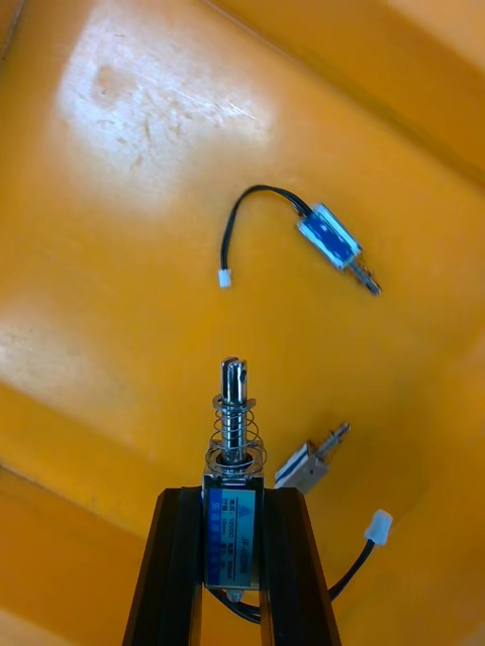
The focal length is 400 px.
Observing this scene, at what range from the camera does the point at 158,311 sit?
8.11 inches

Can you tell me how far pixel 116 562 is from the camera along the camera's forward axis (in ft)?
0.74

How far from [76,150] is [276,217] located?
100 mm

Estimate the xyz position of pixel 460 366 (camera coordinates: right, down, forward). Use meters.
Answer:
(0.119, 0.028, 0.206)

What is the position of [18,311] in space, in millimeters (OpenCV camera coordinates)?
(-114, -1, 209)

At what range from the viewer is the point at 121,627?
19.8 centimetres

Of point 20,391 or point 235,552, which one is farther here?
point 20,391

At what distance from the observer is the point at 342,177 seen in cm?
18.6

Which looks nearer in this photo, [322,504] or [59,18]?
[59,18]

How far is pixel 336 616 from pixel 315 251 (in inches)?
8.63

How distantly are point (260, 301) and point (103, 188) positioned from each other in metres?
0.09

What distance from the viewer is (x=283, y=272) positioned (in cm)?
19.8

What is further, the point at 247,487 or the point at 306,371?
the point at 306,371

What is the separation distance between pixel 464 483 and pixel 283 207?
174 millimetres

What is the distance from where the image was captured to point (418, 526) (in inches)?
8.66

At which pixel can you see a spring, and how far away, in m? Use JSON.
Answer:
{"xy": [229, 434], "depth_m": 0.091}

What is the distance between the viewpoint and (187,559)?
77 mm

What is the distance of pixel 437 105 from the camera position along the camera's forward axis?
0.534ft
